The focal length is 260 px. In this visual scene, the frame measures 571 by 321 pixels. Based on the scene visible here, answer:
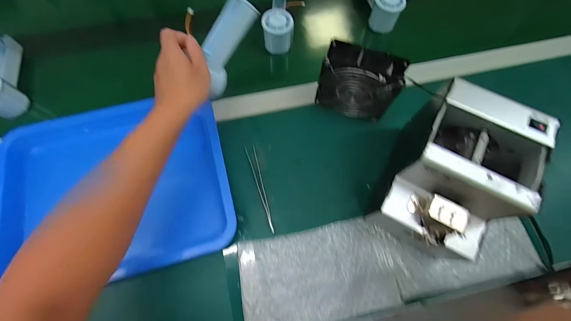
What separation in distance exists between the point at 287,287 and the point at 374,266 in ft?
0.42

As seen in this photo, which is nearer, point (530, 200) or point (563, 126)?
point (530, 200)

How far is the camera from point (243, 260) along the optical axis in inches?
14.82

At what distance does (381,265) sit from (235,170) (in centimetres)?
26.5

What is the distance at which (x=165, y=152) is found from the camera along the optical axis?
305 millimetres

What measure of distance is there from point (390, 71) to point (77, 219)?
399 mm

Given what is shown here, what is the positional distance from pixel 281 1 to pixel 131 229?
488mm

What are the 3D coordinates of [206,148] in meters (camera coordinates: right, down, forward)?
(-0.136, -0.020, 0.440)

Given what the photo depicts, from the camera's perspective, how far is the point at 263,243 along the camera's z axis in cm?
38.1

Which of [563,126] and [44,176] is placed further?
[563,126]

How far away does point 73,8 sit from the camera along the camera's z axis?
31.24 inches

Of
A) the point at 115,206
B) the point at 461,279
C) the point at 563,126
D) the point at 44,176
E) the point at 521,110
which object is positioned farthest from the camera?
the point at 563,126

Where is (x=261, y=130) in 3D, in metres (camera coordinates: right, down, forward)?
(-0.043, -0.054, 0.464)

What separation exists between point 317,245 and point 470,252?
19.0 centimetres

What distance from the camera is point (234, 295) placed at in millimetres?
363

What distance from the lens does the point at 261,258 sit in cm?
37.5

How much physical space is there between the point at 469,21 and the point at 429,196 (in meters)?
1.27

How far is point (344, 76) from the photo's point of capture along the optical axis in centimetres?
37.8

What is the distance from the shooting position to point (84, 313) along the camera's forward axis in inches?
9.03

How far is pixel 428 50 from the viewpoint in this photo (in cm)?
136.8

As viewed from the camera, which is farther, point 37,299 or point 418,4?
point 418,4

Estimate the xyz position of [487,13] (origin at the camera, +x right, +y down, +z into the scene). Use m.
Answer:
(0.862, -0.626, 1.094)

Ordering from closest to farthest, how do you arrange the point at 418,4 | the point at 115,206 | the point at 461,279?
1. the point at 115,206
2. the point at 461,279
3. the point at 418,4
